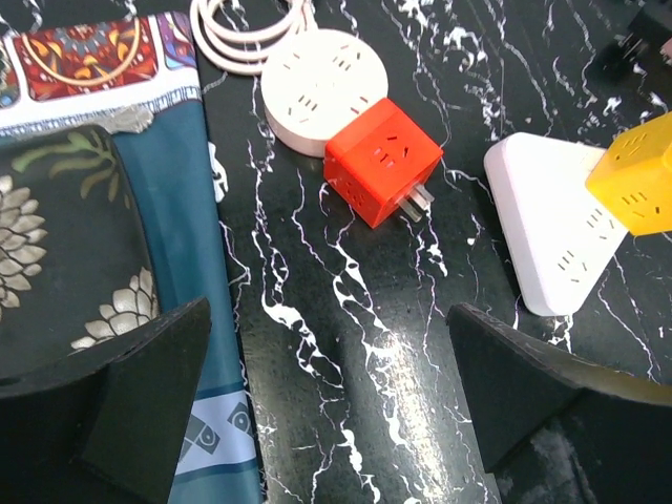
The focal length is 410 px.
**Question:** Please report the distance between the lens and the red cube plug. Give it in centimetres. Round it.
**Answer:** 28

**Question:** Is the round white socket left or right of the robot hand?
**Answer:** left

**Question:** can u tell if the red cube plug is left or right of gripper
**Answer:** right

